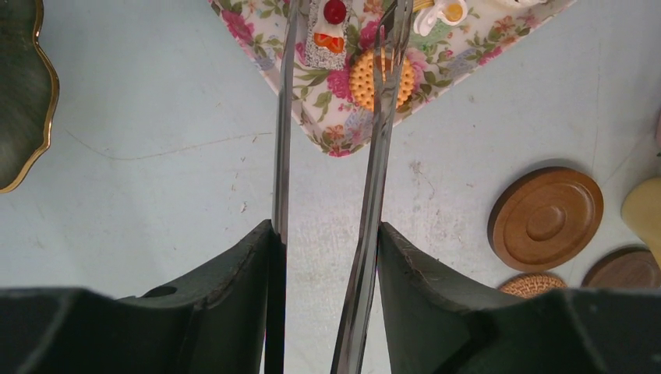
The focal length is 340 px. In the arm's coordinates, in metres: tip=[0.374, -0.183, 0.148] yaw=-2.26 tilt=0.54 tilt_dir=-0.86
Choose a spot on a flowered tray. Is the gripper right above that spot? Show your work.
Flowered tray: pixel (336, 122)
Where the gripper would land: (312, 151)
Error right in the image ≈ 0.019 m
Error up in the image ≈ 0.025 m
Image right, in the arm's axes = (cos(yaw), sin(yaw)) = (cos(-2.26), sin(-2.26)) = (-0.636, -0.772)
Image up, in the arm's axes = (-sin(yaw), cos(yaw)) = (0.772, -0.636)
Move = error right × image right + error up × image up = 0.019 × (-0.636, -0.772) + 0.025 × (0.772, -0.636) = (0.007, -0.031) m
New position = tip + move = (0.374, -0.183) + (0.007, -0.031) = (0.381, -0.214) m
Distance to move = √(0.007² + (-0.031)²) = 0.032 m
Lined up (within 0.02 m)? 0.032 ≥ 0.02, so no
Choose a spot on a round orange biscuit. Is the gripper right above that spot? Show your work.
Round orange biscuit: pixel (361, 81)
Where the gripper would land: (312, 151)
Error right in the image ≈ 0.036 m
Error up in the image ≈ 0.057 m
Image right, in the arm's axes = (cos(yaw), sin(yaw)) = (cos(-2.26), sin(-2.26)) = (-0.636, -0.772)
Image up, in the arm's axes = (-sin(yaw), cos(yaw)) = (0.772, -0.636)
Move = error right × image right + error up × image up = 0.036 × (-0.636, -0.772) + 0.057 × (0.772, -0.636) = (0.021, -0.064) m
New position = tip + move = (0.374, -0.183) + (0.021, -0.064) = (0.395, -0.247) m
Distance to move = √(0.021² + (-0.064)²) = 0.067 m
Lined up (within 0.02 m)? 0.067 ≥ 0.02, so no
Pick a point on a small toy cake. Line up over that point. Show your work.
Small toy cake: pixel (334, 51)
Where the gripper would land: (312, 151)
Error right in the image ≈ 0.012 m
Error up in the image ≈ 0.076 m
Image right, in the arm's axes = (cos(yaw), sin(yaw)) = (cos(-2.26), sin(-2.26)) = (-0.636, -0.772)
Image up, in the arm's axes = (-sin(yaw), cos(yaw)) = (0.772, -0.636)
Move = error right × image right + error up × image up = 0.012 × (-0.636, -0.772) + 0.076 × (0.772, -0.636) = (0.051, -0.058) m
New position = tip + move = (0.374, -0.183) + (0.051, -0.058) = (0.425, -0.241) m
Distance to move = √(0.051² + (-0.058)²) = 0.077 m
Lined up to begin with (within 0.02 m)? 0.077 ≥ 0.02, so no
